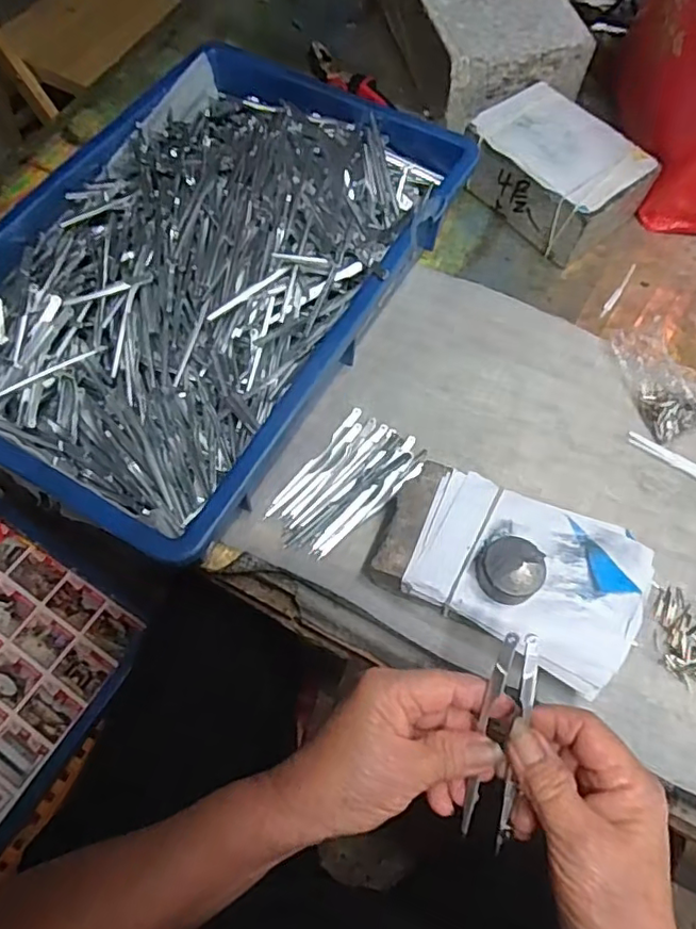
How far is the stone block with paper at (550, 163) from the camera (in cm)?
56.6
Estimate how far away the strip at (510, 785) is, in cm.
30.4
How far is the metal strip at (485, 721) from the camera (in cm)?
30.8
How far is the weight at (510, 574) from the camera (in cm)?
38.6
